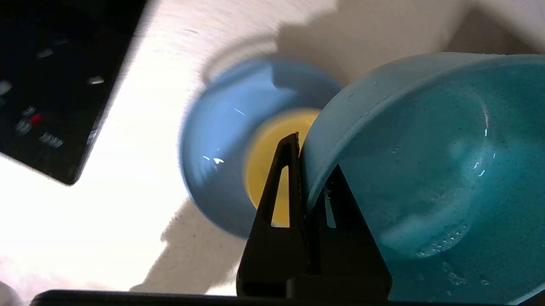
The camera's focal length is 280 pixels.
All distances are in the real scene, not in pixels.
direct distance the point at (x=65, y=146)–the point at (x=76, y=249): 0.13 metres
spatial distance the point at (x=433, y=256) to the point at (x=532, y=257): 0.04 metres
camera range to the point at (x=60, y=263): 0.34 metres
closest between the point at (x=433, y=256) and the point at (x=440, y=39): The point at (x=433, y=256)
